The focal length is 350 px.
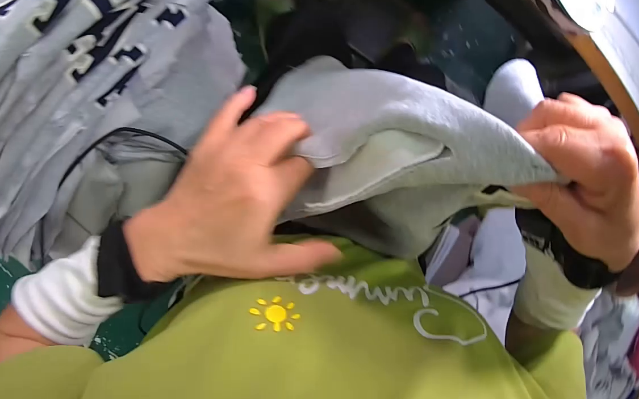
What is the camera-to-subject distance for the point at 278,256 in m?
0.213

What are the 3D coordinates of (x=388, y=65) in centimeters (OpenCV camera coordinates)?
(20.8, -37.0, 92.5)

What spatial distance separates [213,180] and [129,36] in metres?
0.185

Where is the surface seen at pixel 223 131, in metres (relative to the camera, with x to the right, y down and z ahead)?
(-0.066, -0.047, 0.233)

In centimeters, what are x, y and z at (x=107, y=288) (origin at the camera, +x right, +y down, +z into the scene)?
(-13.6, 6.3, 19.5)

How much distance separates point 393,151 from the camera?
0.185 meters

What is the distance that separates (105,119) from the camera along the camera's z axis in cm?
33.4

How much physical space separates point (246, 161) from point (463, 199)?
13.4 centimetres

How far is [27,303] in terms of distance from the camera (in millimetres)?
188

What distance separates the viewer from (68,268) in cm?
20.1

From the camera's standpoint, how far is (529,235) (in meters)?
0.229

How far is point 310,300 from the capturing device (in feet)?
0.685

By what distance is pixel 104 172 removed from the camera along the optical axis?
0.367 meters

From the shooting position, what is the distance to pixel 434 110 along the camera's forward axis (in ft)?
0.562

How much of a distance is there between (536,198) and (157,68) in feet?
1.331
